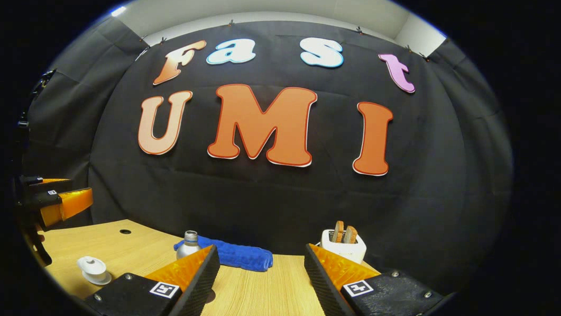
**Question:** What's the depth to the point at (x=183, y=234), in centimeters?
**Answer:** ~48.9 cm

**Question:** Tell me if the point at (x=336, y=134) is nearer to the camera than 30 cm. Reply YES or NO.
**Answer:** NO

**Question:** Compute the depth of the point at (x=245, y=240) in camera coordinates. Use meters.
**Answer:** ~0.495 m

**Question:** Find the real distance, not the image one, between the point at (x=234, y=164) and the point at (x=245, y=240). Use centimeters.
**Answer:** ~29.3 cm

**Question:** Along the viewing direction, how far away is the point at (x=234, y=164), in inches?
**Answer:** ~19.8 in

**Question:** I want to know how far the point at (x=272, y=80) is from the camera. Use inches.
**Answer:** ~21.0 in

